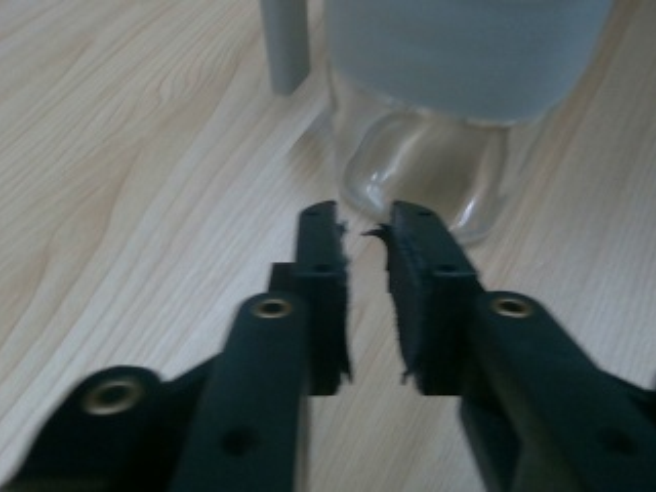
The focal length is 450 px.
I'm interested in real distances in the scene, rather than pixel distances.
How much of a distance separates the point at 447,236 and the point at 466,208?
0.102m

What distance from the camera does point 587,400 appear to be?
5.6 cm

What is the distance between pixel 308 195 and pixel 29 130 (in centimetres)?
15.9

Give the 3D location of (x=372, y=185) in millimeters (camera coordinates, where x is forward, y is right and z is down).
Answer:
(199, 20, -27)

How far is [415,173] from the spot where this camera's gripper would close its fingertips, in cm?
10.1

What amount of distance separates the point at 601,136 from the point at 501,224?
7.3cm

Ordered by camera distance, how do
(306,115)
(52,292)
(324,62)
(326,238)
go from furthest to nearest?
(324,62), (306,115), (52,292), (326,238)

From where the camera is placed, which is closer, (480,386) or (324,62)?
(480,386)

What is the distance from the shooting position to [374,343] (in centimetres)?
16.2

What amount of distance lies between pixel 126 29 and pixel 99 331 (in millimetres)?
203

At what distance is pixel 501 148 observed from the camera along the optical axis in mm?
205

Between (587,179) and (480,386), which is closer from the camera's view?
(480,386)

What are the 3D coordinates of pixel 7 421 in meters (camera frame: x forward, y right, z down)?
(0.156, -0.113, 0.062)

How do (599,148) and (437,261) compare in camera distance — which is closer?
(437,261)

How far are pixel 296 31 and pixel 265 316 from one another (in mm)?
147

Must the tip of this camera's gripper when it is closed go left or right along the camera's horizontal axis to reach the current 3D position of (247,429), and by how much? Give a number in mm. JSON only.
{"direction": "left", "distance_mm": 21}

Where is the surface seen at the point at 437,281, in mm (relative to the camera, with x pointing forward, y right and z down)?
(80, 20, 6)

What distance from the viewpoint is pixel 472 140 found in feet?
0.686

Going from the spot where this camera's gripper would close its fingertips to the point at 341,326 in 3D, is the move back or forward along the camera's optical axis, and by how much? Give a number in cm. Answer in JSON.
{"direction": "back", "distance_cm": 2.8}

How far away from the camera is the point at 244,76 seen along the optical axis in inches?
9.68

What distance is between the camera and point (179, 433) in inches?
2.54

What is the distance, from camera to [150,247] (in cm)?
19.1

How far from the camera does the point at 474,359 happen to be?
0.256ft

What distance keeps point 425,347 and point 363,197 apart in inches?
4.68

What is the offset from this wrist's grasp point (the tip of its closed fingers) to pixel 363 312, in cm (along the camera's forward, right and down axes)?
(5.8, 0.3, 2.3)

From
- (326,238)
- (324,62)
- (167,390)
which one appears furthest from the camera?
(324,62)

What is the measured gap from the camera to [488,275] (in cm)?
17.3
